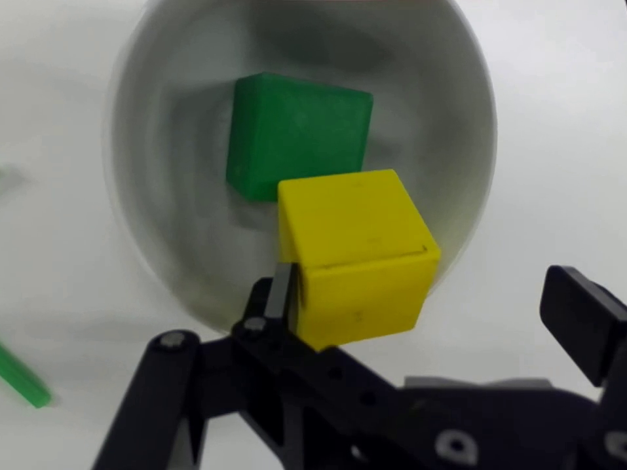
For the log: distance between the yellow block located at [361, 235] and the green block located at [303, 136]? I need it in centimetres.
6

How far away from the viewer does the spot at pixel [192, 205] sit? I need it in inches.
9

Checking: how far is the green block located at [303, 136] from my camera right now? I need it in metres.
0.18

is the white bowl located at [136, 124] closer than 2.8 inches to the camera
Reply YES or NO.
NO.

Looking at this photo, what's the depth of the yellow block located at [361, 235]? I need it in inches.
6

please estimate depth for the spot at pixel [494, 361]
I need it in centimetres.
34

